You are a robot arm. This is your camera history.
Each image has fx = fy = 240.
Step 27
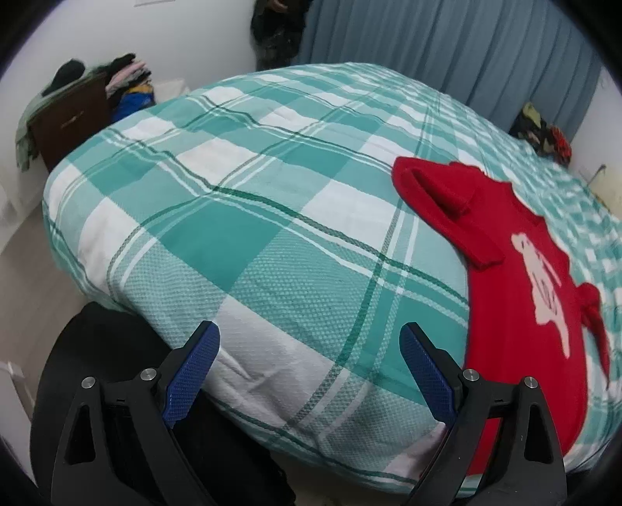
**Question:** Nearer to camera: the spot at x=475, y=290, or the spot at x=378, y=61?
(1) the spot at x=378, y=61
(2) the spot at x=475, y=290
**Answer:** (2)

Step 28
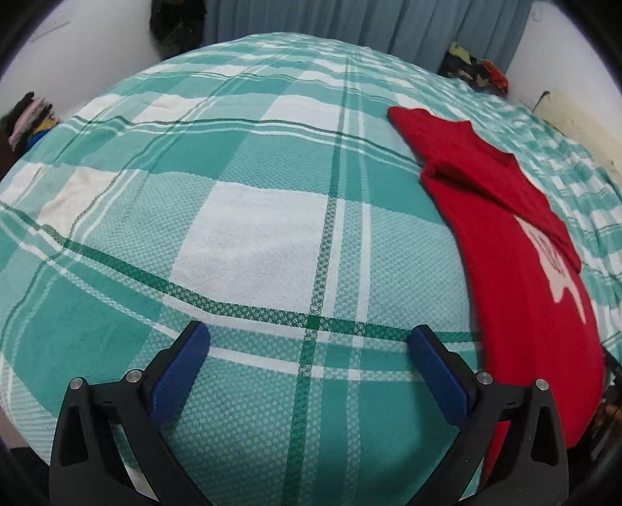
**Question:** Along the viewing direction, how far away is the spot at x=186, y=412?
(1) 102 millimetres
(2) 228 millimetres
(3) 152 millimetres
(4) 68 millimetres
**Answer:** (4)

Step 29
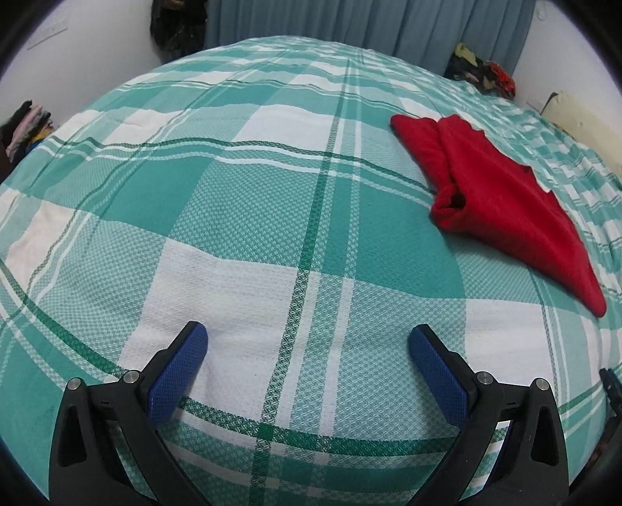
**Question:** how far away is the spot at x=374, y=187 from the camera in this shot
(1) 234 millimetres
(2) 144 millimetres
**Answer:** (2)

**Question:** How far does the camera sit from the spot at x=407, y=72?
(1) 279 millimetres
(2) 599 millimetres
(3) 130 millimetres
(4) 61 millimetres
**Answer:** (2)

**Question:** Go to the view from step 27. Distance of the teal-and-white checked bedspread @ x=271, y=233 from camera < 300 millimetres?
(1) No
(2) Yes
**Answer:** (2)

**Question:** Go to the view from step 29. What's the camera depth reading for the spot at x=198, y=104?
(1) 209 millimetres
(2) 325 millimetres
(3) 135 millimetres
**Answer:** (1)

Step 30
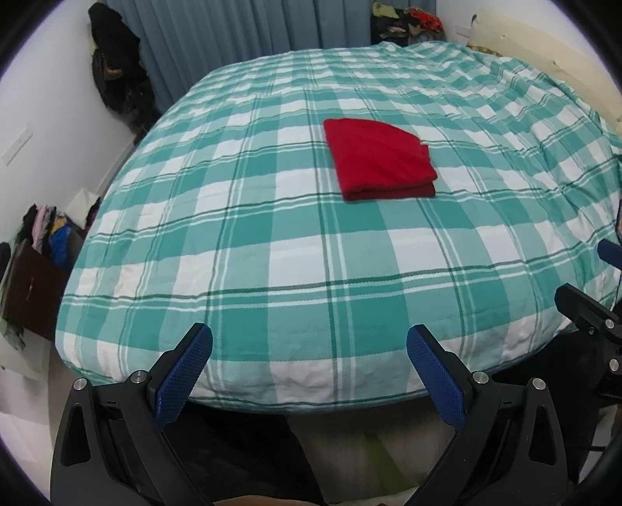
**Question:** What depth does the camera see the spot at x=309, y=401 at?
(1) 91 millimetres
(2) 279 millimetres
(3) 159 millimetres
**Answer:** (2)

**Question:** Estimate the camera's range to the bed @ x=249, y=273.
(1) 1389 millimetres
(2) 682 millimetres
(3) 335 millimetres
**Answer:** (3)

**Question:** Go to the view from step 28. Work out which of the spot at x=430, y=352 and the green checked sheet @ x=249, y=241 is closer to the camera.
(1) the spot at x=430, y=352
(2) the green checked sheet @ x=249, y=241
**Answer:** (1)

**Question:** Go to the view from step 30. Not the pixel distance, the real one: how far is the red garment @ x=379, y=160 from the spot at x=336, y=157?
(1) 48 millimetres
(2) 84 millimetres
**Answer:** (2)

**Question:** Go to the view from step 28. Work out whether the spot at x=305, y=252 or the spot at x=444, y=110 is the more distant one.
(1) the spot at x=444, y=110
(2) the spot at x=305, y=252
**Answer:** (1)

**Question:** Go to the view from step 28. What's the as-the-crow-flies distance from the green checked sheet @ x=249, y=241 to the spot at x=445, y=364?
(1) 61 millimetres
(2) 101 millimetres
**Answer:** (2)

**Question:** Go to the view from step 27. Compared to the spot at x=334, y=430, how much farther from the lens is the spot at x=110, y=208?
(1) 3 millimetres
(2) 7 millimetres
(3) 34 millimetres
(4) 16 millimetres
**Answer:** (3)

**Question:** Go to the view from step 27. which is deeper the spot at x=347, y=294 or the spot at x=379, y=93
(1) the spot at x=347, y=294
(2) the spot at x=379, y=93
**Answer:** (2)

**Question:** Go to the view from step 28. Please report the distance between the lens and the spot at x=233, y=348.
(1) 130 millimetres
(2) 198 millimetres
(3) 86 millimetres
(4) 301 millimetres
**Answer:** (3)

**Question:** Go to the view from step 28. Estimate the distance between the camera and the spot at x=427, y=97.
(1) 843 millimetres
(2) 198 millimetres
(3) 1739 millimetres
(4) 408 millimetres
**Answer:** (4)

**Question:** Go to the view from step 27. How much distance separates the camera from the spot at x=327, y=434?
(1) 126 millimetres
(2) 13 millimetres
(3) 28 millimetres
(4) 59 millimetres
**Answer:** (1)

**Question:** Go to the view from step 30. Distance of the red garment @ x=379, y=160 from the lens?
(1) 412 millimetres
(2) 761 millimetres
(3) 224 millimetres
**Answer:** (1)

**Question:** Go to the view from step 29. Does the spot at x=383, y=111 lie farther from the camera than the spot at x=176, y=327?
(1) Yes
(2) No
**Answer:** (1)

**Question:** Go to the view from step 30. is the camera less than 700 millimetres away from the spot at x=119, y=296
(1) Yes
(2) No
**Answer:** (1)

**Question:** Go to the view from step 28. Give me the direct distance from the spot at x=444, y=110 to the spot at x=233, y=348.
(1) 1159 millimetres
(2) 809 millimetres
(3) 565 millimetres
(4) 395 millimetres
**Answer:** (3)

